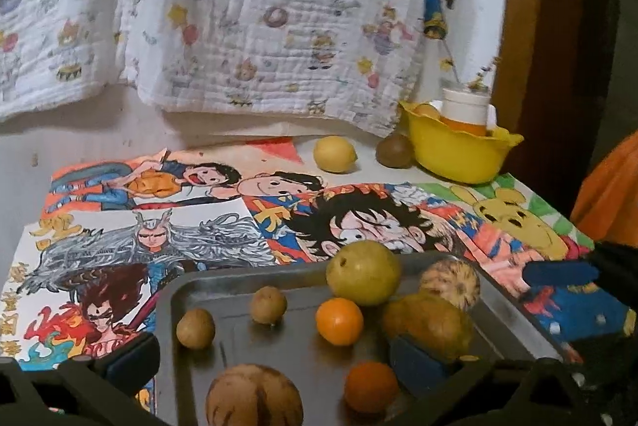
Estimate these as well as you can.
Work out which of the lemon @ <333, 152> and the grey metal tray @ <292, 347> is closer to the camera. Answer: The grey metal tray
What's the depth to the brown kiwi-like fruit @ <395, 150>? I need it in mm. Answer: ~562 mm
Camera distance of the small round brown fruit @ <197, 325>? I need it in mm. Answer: ~234 mm
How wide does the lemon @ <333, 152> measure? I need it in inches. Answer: ~2.5 in
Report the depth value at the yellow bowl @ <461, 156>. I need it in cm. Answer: ~50.1 cm
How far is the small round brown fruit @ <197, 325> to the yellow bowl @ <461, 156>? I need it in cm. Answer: ~47.5 cm
